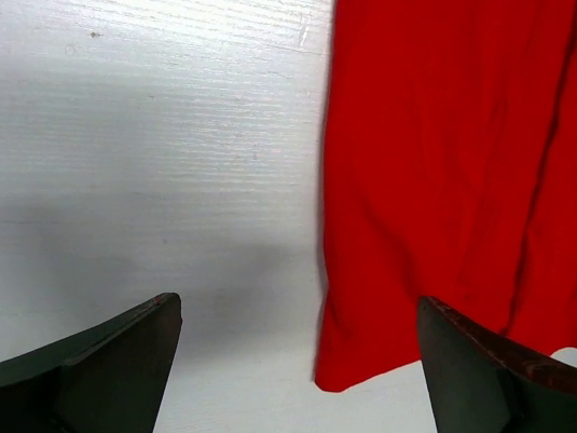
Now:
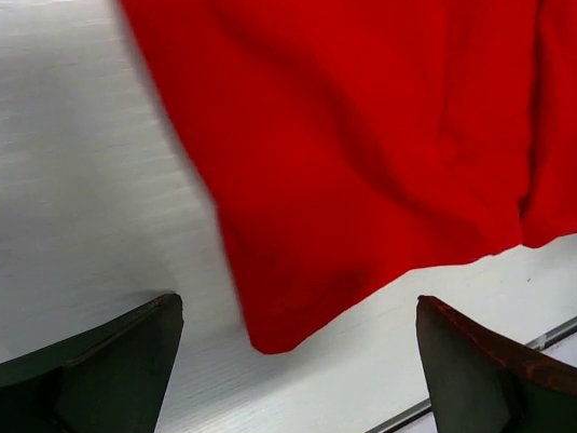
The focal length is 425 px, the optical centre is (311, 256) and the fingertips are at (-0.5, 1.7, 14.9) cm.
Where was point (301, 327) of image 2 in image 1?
[350, 377]
